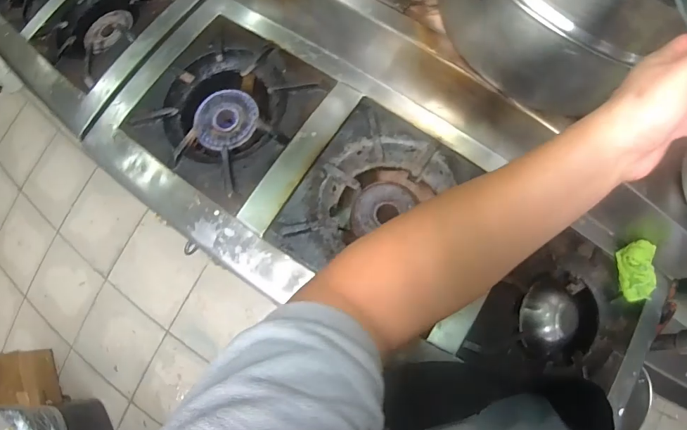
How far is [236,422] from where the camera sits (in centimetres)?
18.0

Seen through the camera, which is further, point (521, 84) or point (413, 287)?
point (521, 84)

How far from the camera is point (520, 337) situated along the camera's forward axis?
2.266ft

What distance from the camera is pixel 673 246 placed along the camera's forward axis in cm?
64.6

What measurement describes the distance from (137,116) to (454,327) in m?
0.672

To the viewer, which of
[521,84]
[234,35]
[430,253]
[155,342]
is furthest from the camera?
[155,342]

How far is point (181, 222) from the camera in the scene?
691 mm

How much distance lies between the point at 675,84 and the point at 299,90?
0.628 meters

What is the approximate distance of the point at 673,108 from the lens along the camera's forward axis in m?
0.215

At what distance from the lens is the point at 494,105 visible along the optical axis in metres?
0.619

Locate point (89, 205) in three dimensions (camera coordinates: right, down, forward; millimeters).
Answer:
(-950, -30, 1405)

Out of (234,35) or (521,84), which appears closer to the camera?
(521,84)

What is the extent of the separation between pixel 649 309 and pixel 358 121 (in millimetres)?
638

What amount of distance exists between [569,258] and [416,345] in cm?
31.7

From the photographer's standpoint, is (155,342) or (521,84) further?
(155,342)

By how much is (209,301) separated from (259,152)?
0.851 metres

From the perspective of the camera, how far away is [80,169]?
142.6cm

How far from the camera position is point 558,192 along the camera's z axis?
254mm

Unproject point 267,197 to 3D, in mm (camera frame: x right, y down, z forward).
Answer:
(-123, -28, 695)

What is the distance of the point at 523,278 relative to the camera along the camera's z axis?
2.290ft

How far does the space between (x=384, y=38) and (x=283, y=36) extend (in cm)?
21.6

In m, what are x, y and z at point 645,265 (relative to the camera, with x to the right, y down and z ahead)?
(0.522, 0.094, 0.621)

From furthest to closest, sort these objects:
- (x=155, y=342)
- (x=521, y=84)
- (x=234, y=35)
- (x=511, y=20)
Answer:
(x=155, y=342) > (x=234, y=35) > (x=521, y=84) > (x=511, y=20)
